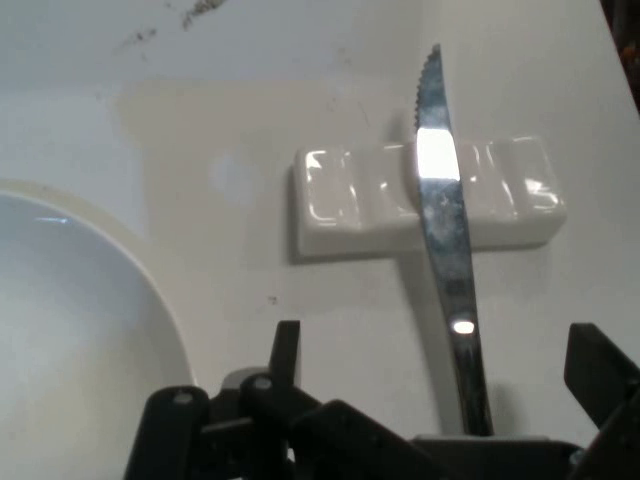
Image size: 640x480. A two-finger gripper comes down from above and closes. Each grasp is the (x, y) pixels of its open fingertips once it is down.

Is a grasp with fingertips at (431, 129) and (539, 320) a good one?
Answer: No

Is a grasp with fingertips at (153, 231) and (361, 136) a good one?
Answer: No

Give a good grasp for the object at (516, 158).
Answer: [[400, 285], [555, 158]]

